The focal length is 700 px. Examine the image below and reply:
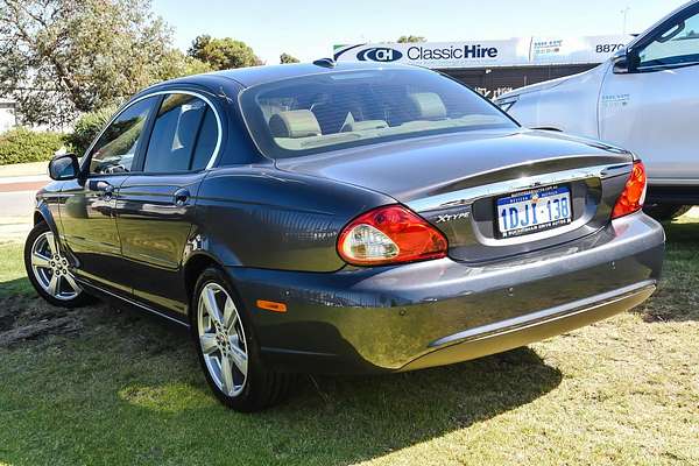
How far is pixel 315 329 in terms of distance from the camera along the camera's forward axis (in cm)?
264

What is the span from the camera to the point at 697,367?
3.30m

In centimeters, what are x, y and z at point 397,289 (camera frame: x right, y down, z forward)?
(17, 20, 248)

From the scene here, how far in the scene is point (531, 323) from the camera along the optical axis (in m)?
2.69

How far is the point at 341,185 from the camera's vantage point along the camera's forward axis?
263cm

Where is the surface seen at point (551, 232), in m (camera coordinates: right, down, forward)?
(0.82, 0.00, 2.82)

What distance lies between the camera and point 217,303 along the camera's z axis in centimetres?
326

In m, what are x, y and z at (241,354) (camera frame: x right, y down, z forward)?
(-0.48, 0.55, 3.13)

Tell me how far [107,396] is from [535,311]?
2224mm

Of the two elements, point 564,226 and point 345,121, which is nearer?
point 564,226

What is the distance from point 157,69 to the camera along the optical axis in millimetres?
32562

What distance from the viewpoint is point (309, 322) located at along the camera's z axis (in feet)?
8.70

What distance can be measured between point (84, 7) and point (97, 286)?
97.1ft

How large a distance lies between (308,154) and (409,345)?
1030 mm

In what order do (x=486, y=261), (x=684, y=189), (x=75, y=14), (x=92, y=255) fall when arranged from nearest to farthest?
(x=486, y=261) < (x=92, y=255) < (x=684, y=189) < (x=75, y=14)

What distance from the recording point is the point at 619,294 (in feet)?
9.62

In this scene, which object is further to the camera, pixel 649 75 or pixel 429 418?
pixel 649 75

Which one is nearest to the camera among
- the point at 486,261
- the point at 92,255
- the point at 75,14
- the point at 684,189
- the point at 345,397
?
the point at 486,261

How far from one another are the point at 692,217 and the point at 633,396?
16.4 feet

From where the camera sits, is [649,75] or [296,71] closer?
[296,71]

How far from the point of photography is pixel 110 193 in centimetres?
415

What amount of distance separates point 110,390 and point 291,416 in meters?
1.13

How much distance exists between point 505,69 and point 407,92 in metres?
36.3
